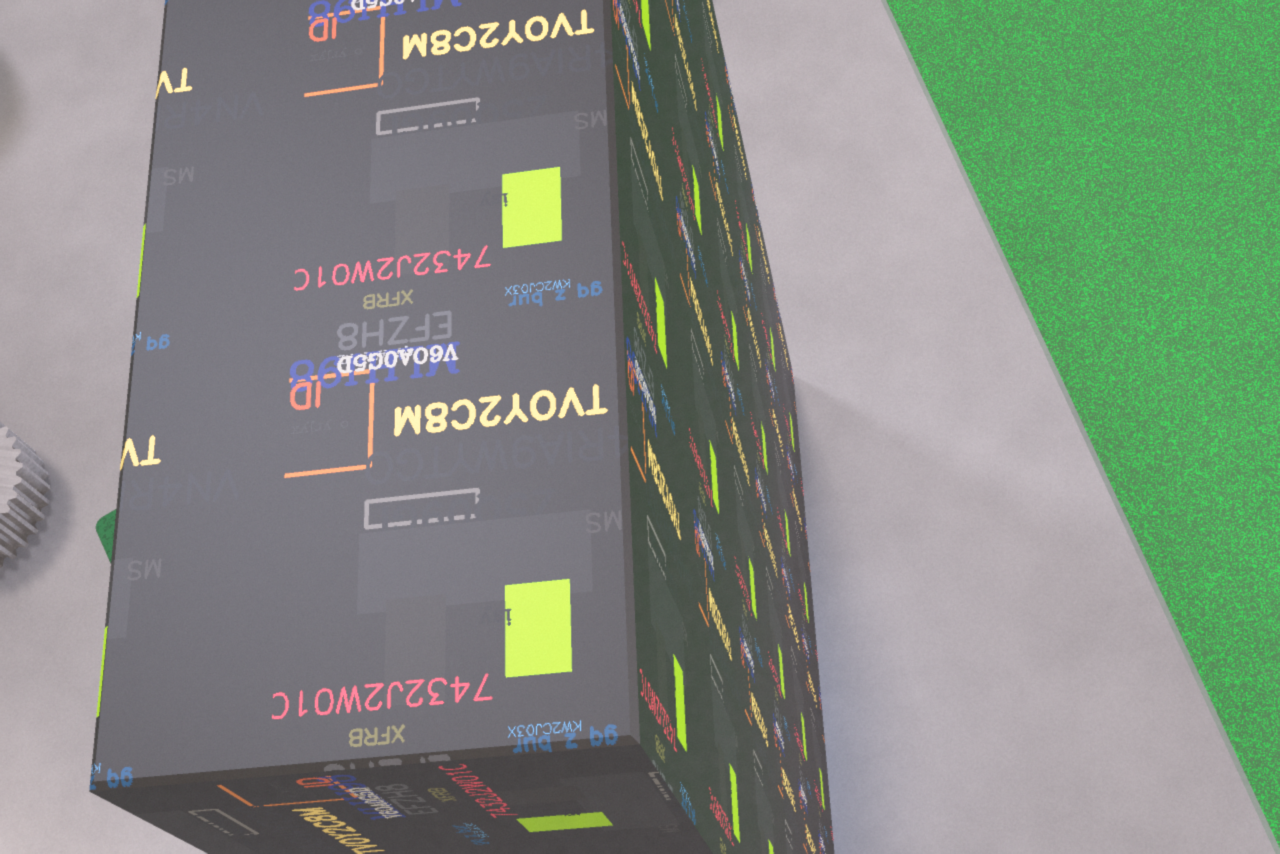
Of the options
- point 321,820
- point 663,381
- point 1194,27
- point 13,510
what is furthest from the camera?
point 1194,27

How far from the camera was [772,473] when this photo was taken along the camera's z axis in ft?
1.316

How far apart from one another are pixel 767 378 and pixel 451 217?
0.223 metres

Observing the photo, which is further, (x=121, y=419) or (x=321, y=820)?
(x=121, y=419)

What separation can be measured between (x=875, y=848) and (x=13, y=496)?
28.2 centimetres

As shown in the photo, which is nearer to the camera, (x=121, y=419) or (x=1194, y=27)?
(x=121, y=419)

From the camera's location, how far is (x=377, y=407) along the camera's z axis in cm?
19.5

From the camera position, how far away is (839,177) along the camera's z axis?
56.7cm

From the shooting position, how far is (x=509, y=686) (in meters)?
0.178

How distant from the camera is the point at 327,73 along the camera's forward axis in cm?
21.6

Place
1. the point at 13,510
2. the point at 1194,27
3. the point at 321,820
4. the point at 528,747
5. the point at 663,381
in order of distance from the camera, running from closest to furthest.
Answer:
the point at 528,747 → the point at 321,820 → the point at 663,381 → the point at 13,510 → the point at 1194,27

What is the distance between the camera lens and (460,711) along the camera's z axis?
0.585 ft

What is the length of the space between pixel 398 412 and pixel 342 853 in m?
0.057

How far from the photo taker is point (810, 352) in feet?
1.778

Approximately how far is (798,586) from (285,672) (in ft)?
0.910

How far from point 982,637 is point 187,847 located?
0.770 feet

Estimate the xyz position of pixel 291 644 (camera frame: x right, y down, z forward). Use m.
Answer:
(-0.036, 0.023, 0.185)

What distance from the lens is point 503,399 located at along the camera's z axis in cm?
19.2

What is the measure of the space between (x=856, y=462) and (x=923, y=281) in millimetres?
64

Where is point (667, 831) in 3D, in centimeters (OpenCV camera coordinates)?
(0.3, 4.8, 20.9)

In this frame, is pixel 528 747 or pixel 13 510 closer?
pixel 528 747

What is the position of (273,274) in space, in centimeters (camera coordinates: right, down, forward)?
(-4.2, -1.8, 20.5)

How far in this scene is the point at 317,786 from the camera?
18.4 cm
